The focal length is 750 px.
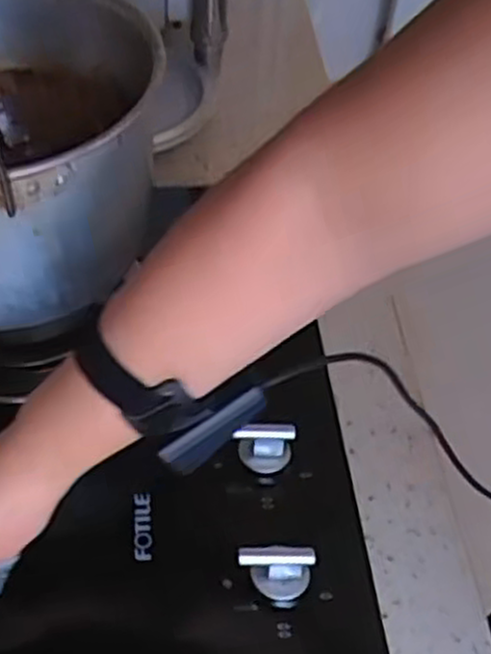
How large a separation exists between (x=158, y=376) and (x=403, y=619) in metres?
0.23

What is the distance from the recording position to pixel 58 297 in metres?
0.49

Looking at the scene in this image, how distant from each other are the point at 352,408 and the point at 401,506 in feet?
0.28

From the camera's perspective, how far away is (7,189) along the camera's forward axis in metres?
0.39

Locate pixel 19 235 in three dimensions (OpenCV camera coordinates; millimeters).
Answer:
(-132, -52, 436)

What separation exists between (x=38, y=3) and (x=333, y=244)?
1.178 feet

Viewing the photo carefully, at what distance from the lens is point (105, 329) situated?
37.2 cm

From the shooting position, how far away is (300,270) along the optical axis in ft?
1.10

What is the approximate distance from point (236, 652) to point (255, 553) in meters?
0.30

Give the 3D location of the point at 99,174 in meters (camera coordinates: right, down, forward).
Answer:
(-0.086, -0.086, 0.446)

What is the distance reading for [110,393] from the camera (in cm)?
36.9

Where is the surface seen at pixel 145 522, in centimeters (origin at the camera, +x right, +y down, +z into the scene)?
(-6.7, 13.1, 48.9)

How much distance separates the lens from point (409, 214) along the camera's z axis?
0.30m

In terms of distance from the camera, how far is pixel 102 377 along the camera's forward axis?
14.63 inches

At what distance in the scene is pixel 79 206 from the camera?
45.0 cm

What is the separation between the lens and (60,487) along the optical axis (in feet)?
1.30

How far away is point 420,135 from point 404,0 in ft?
7.10

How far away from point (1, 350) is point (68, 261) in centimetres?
12.8
